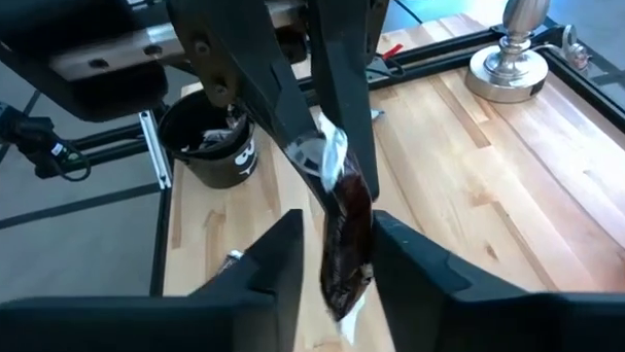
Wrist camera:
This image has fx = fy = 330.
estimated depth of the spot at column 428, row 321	6.4 cm
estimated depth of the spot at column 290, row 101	10.5 cm
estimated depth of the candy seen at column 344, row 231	9.5 cm
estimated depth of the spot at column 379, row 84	65.8 cm
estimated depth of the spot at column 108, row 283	148.1 cm
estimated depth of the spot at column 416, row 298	6.9 cm
